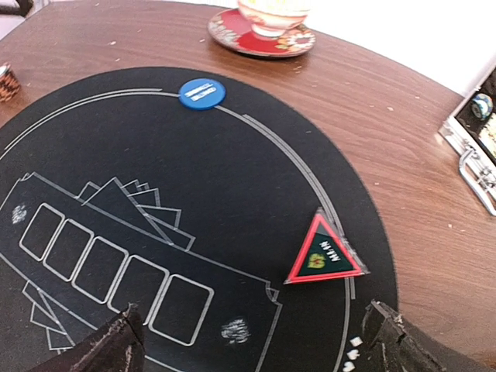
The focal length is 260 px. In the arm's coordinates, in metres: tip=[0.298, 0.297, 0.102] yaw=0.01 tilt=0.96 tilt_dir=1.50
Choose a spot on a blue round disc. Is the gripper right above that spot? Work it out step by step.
Blue round disc: at (200, 94)
Where the gripper would land: (242, 325)
Error right in the image ≈ -0.047 m
Error up in the image ≈ 0.220 m
Image right, in the arm's axes = (cos(yaw), sin(yaw)) = (cos(0.01), sin(0.01)) = (1.000, 0.010)
Image up, in the arm's axes = (-sin(yaw), cos(yaw)) = (-0.010, 1.000)
Move = error right × image right + error up × image up = -0.047 × (1.000, 0.010) + 0.220 × (-0.010, 1.000) = (-0.049, 0.220) m
Goal = tip + move = (0.298, 0.297) + (-0.049, 0.220) = (0.249, 0.517) m
Length of the move = √((-0.049)² + 0.220²) = 0.225 m
Lined up (within 0.02 m)? 0.225 ≥ 0.02, so no
